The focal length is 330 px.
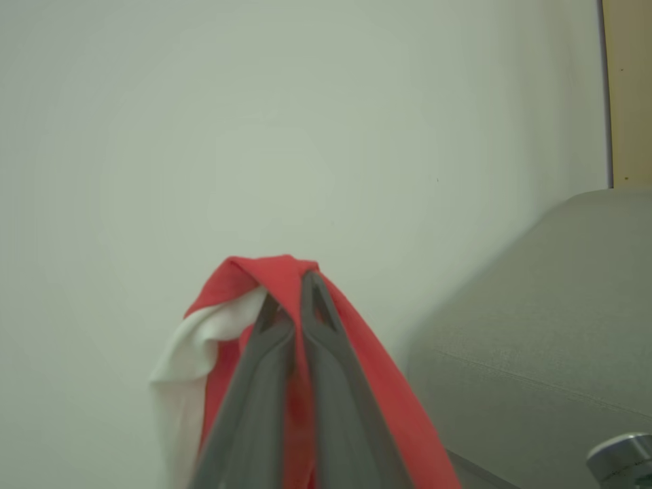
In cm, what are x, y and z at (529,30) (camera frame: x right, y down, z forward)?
(60.8, -63.9, 102.1)

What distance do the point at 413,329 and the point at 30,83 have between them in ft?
2.624

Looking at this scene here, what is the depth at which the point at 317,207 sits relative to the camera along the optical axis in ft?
2.009

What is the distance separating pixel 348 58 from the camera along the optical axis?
0.635 m

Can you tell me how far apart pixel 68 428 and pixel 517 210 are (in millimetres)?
1147

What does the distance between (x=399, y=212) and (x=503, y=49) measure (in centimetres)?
60.4

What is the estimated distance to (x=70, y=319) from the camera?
38.6 centimetres

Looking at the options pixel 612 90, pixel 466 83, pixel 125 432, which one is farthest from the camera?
pixel 612 90

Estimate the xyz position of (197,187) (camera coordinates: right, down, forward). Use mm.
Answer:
(-189, -84, 481)

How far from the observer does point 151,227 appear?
0.443m

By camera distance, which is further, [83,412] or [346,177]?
[346,177]

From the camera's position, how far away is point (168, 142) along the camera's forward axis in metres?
0.454

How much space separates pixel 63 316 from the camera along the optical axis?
381mm

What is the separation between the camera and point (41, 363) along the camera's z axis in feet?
1.205

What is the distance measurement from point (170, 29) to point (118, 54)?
84mm

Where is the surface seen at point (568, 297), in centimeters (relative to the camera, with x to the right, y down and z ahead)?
(46.5, 10.1, 64.4)

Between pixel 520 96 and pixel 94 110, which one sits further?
pixel 520 96

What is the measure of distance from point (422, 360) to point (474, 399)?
11.9 cm

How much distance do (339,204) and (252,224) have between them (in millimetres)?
187

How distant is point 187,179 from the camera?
0.471 metres

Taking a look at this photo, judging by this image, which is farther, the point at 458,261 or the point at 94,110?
the point at 458,261

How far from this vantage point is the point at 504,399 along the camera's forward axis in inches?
20.83

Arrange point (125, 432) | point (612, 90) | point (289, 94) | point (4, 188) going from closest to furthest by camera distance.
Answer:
point (4, 188)
point (125, 432)
point (289, 94)
point (612, 90)
